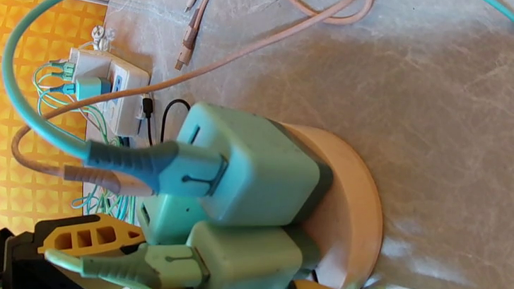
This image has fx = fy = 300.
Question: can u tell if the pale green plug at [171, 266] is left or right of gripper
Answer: For the pale green plug at [171, 266], it's left.

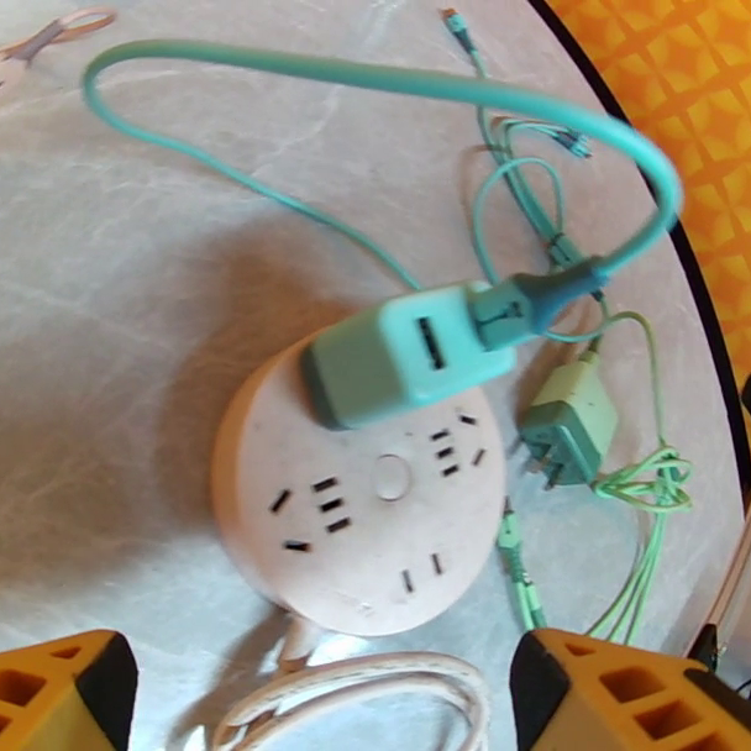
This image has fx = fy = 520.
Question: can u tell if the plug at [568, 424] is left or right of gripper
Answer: For the plug at [568, 424], it's right.

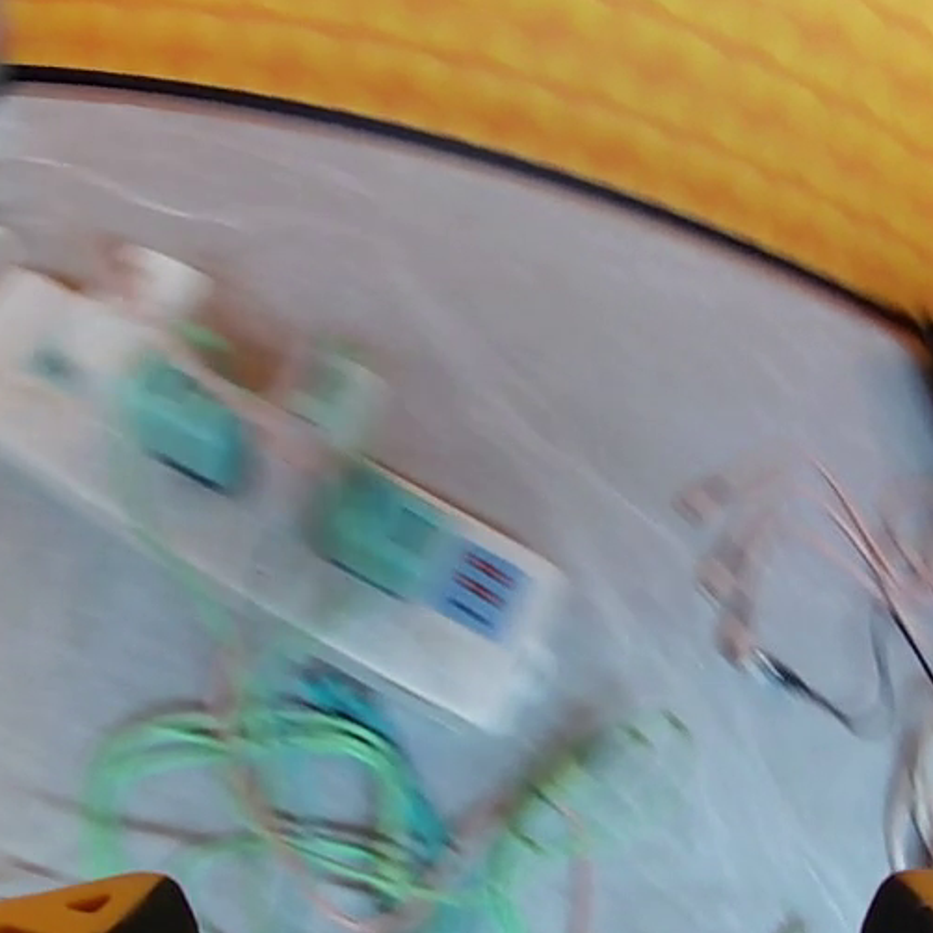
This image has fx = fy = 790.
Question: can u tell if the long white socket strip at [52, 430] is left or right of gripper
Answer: For the long white socket strip at [52, 430], it's left.

